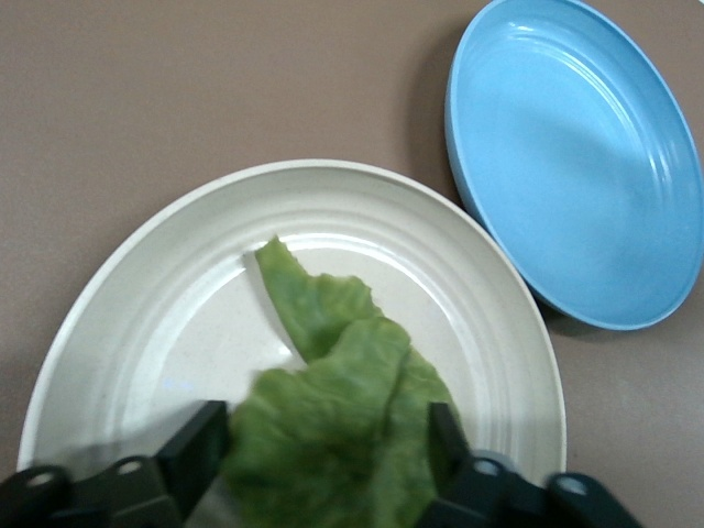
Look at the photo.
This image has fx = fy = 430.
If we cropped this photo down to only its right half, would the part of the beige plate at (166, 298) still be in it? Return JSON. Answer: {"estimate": "no"}
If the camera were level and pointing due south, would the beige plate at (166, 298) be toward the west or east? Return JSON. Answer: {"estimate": "east"}
